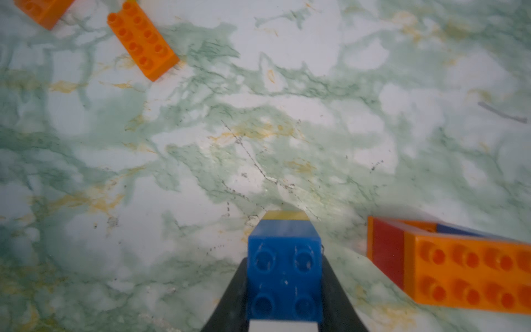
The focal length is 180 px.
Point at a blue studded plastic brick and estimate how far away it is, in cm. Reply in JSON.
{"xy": [284, 261], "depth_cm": 7.8}
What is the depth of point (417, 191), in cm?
15.7
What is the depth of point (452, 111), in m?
0.164
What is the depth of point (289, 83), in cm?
16.9
